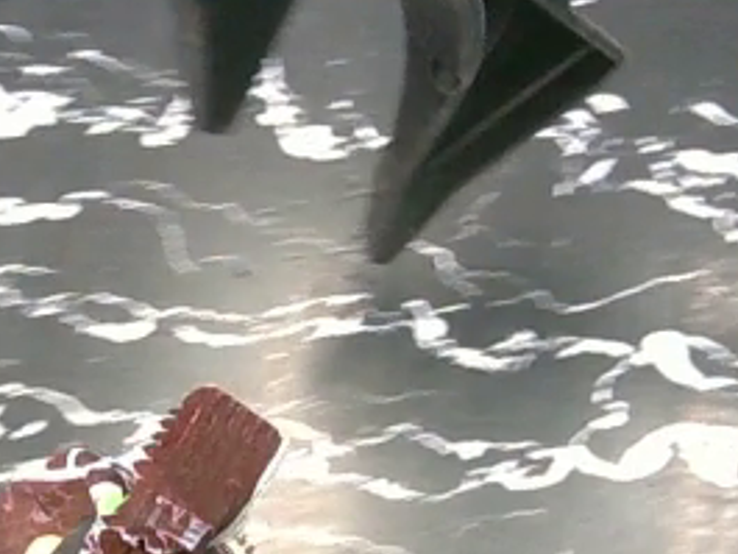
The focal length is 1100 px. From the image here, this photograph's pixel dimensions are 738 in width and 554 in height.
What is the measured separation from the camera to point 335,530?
1.547ft

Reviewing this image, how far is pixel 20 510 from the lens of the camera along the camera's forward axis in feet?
0.49

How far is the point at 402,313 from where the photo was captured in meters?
0.50

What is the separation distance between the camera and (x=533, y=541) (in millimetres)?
467

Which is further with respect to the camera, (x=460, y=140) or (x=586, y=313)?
(x=586, y=313)

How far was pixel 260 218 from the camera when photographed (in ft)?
1.71

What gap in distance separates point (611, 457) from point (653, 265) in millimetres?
87

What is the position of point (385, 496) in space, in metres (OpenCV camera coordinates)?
(0.007, 0.095, 0.475)

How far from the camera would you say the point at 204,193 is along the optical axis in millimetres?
526

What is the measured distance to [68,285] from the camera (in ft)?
1.69

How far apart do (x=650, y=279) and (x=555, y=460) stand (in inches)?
3.51

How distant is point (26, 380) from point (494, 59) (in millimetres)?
310

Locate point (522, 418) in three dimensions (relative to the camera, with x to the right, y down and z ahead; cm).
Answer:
(6.4, 6.2, 48.5)

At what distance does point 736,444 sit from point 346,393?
6.32 inches

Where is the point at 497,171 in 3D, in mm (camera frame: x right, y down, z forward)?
(55, -46, 523)

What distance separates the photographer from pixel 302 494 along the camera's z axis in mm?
477

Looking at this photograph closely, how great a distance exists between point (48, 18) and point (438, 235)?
9.13 inches

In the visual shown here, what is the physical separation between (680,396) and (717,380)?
0.02 meters

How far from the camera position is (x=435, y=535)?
18.48 inches
